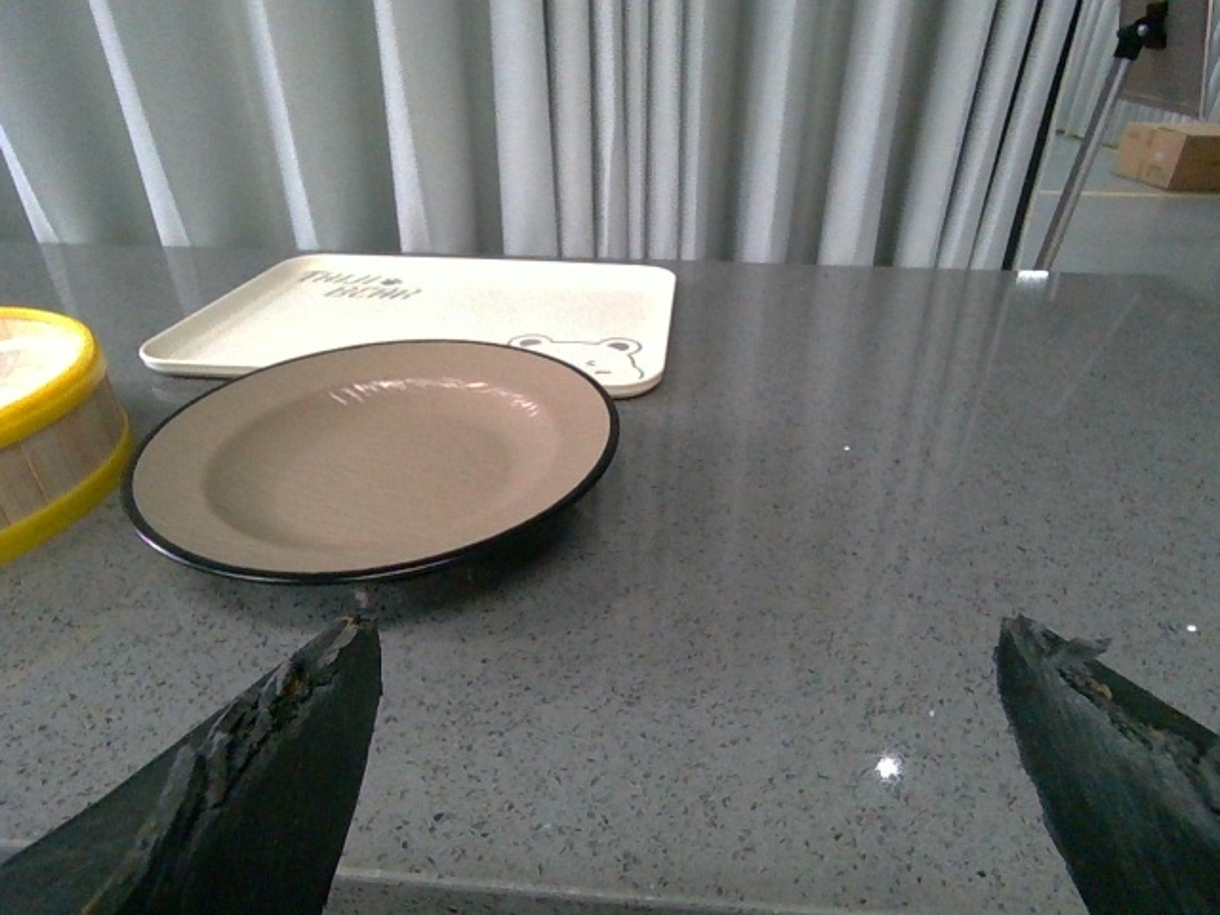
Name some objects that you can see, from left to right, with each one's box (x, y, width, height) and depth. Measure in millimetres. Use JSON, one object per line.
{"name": "yellow round container", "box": [0, 307, 132, 255], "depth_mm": 373}
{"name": "white curtain", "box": [0, 0, 1077, 267], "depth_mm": 719}
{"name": "brown plate", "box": [124, 341, 494, 240], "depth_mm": 396}
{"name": "white rectangular tray", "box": [139, 254, 536, 144], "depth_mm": 627}

